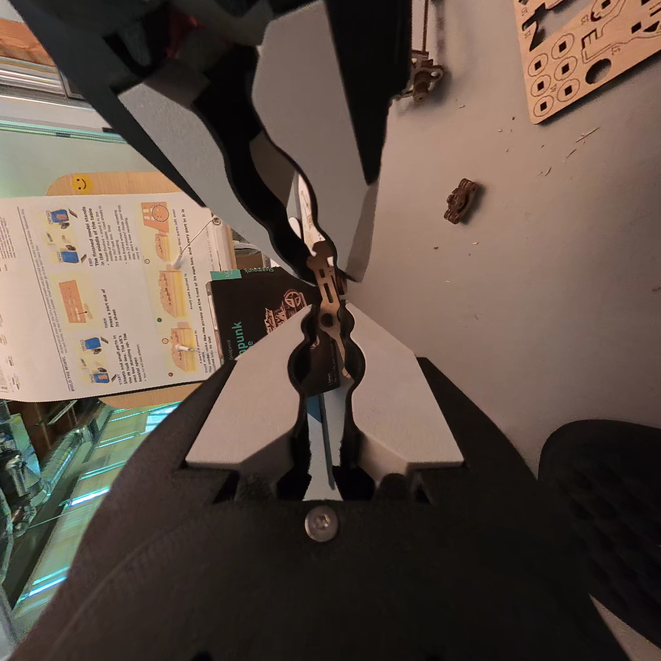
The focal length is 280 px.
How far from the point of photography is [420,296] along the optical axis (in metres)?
0.283

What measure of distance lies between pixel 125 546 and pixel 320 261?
4.56 inches

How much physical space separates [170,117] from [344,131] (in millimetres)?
53

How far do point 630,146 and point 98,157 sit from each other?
456.5 centimetres

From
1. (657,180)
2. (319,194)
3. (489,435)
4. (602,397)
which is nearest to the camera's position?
(489,435)

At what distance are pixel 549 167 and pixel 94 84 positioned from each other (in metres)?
0.231

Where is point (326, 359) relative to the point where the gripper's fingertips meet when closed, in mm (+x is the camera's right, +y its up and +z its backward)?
(-5, -60, -288)

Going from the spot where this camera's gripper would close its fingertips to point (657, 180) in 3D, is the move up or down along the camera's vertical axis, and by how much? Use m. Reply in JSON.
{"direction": "up", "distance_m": 0.062}

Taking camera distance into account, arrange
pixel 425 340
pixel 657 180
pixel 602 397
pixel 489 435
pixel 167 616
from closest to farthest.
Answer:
pixel 167 616 → pixel 489 435 → pixel 657 180 → pixel 602 397 → pixel 425 340

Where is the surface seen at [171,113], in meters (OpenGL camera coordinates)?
(-0.046, 0.064, -0.081)

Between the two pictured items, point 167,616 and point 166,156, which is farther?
point 166,156

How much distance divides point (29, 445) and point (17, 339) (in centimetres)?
462.3

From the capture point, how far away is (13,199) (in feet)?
1.190

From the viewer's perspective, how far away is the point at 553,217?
0.179 m

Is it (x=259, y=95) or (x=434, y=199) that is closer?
(x=259, y=95)

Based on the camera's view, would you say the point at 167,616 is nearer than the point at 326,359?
Yes

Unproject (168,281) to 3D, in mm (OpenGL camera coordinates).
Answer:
(-242, 74, -413)

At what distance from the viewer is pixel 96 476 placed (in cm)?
446.5

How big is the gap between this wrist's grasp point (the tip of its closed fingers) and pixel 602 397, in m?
0.181

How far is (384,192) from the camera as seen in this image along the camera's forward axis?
301 mm

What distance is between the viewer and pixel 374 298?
0.345 m

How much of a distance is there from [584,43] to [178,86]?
21.3cm

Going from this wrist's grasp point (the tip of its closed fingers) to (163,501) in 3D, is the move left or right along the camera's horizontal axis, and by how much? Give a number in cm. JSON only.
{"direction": "left", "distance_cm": 3.4}

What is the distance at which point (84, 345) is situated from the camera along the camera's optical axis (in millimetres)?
405

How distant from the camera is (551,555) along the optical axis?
4.9 centimetres

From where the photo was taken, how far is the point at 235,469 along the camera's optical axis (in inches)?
2.49

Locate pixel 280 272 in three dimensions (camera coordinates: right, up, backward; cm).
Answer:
(-7.1, 8.2, -39.4)
